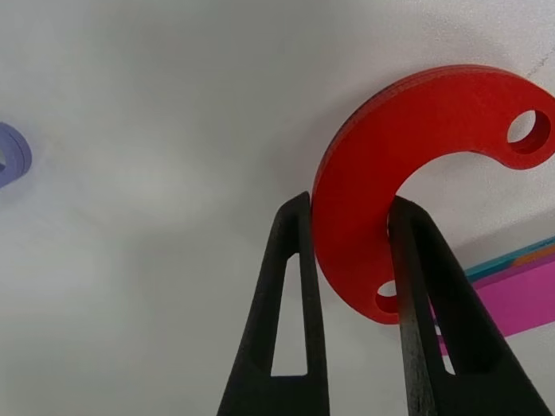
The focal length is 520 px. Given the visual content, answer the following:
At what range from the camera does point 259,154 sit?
0.147 m

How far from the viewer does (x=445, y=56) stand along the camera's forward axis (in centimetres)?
12.6

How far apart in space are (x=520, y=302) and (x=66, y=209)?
0.141m

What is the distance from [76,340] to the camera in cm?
19.7

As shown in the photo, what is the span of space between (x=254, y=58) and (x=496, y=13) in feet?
0.197

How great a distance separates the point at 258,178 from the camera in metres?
0.151

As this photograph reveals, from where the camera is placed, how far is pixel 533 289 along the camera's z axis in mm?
136

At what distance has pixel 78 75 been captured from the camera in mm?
148

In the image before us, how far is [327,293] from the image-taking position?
0.163 metres

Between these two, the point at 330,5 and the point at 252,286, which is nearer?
the point at 330,5

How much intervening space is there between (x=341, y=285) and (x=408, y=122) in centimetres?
4.5

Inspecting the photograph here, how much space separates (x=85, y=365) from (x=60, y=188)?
0.077 m

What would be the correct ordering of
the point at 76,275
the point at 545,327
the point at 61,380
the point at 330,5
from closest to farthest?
the point at 330,5 → the point at 545,327 → the point at 76,275 → the point at 61,380

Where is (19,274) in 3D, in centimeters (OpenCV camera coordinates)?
(-9.1, 2.4, 18.7)

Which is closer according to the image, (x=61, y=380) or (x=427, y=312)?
(x=427, y=312)

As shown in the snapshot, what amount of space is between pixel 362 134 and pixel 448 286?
0.040m

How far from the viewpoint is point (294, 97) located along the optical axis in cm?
13.8

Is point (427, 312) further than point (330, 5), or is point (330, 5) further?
point (330, 5)

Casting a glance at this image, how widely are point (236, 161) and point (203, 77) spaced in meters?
0.025

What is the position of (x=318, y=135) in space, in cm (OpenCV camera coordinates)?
(1.1, -2.0, 14.1)

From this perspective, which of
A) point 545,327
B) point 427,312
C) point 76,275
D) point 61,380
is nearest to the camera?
point 427,312

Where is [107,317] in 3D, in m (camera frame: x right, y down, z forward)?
(-0.061, 0.040, 0.188)

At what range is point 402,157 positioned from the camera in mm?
119
